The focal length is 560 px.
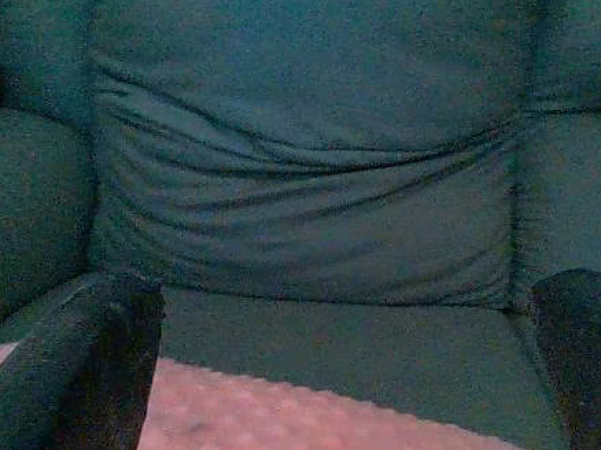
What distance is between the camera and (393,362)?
499 millimetres

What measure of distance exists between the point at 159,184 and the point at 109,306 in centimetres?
54.5

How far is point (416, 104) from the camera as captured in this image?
575 millimetres

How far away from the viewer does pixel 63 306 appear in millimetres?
83

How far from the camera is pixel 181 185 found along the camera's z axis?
60.0cm

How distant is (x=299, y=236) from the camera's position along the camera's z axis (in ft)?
1.92

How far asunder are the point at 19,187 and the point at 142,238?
13.5cm

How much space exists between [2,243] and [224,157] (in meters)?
0.24

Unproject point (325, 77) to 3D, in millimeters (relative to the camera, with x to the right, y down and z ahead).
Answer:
(26, -149, 567)

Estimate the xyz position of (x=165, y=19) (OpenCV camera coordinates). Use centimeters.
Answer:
(-14.0, -21.3, 58.7)

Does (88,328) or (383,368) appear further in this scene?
(383,368)

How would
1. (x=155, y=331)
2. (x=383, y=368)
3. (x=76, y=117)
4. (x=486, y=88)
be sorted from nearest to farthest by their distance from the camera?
(x=155, y=331), (x=383, y=368), (x=486, y=88), (x=76, y=117)

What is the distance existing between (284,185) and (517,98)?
27.3 cm

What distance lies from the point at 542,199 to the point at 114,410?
1.978 feet

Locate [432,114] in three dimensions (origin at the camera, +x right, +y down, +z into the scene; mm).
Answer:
(138, -115, 580)

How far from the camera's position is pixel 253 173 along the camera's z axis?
1.932 ft

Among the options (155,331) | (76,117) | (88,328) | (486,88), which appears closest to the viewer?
(88,328)

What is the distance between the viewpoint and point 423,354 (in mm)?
513

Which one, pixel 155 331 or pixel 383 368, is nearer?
pixel 155 331

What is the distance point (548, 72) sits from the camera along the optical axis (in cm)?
60.8

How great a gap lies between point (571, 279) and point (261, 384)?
21.4 cm

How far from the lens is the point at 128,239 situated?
24.80 inches

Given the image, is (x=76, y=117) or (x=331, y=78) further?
(x=76, y=117)
